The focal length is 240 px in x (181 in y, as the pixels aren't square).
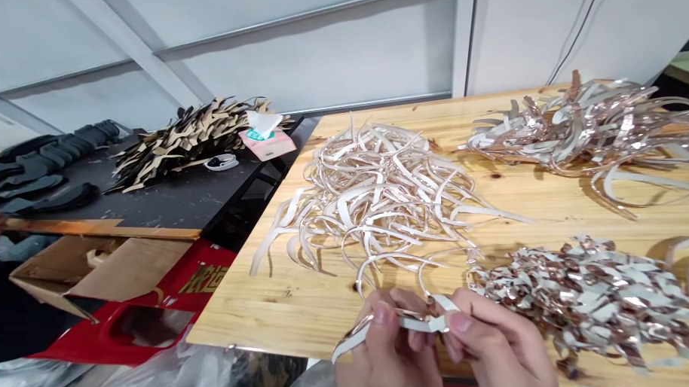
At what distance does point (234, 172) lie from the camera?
0.606m

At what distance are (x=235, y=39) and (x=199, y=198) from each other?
0.623 m

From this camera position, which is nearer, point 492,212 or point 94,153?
point 492,212

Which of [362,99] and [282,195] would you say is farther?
[362,99]

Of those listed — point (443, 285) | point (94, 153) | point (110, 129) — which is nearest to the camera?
point (443, 285)

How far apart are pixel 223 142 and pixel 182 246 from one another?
0.373 metres

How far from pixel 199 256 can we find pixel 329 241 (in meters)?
0.516

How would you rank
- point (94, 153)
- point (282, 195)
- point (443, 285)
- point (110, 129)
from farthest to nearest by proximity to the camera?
1. point (110, 129)
2. point (94, 153)
3. point (282, 195)
4. point (443, 285)

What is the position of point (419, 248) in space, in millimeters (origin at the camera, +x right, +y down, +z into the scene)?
(106, 105, 327)

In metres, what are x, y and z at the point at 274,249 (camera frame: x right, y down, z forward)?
(-0.112, 0.123, 0.401)

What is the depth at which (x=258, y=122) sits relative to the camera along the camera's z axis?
0.585 metres

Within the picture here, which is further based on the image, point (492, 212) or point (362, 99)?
point (362, 99)

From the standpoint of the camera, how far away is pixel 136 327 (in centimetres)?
121.3

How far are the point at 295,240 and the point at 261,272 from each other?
8.0cm

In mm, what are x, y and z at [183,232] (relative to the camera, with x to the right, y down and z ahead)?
(-296, 97, 471)

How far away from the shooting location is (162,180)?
0.685 meters

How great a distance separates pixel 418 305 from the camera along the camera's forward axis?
186mm

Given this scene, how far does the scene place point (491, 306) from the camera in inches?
6.14

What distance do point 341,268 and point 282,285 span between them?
0.090 meters

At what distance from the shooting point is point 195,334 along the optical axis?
329 mm

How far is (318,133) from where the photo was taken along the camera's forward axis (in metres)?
0.694

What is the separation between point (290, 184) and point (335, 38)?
0.574 meters

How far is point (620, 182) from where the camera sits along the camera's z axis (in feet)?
1.041
